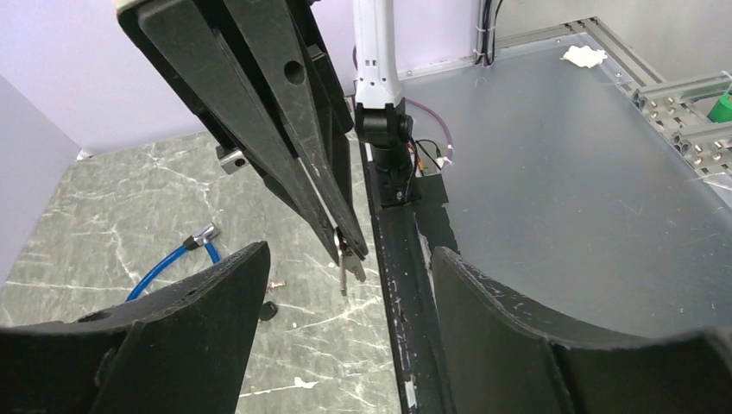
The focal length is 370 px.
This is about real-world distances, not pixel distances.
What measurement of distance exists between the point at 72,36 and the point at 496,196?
86.4cm

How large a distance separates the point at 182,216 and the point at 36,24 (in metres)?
0.46

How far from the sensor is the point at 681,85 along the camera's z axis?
672 millimetres

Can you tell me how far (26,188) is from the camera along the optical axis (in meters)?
0.78

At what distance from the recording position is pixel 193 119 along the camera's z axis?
908 millimetres

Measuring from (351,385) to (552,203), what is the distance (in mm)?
406

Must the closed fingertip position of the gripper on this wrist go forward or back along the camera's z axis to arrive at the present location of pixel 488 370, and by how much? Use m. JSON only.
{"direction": "back", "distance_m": 0.068}

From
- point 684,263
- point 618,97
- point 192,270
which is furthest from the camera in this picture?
point 618,97

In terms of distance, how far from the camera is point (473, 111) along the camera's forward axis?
745 mm

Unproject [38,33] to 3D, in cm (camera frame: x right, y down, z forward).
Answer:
(-63.5, -34.3, 71.8)

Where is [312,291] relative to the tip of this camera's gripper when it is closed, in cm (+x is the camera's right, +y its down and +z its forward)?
(-7.5, 10.9, 42.0)

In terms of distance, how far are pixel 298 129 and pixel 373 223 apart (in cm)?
48.0

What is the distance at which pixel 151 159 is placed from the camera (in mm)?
848

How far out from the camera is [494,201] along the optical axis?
0.61m

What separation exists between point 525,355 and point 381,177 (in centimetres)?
60.8

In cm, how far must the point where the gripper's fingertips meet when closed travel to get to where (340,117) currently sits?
8.7

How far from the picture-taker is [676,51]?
2.758 feet

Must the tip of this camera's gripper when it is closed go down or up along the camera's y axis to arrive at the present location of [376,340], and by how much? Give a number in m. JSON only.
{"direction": "down", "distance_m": 0.161}

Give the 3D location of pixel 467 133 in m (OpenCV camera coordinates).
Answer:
(0.196, -0.146, 0.712)

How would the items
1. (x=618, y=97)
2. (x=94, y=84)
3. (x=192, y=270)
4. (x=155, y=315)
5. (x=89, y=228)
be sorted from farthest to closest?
(x=94, y=84) > (x=89, y=228) > (x=618, y=97) > (x=192, y=270) > (x=155, y=315)

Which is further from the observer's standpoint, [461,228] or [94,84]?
[94,84]

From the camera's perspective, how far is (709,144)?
0.59 m

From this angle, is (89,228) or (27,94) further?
(27,94)

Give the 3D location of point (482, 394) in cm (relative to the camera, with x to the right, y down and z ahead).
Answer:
(2.7, 4.2, 8.5)

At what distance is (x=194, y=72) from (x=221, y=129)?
2.08 inches

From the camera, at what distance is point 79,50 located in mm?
751
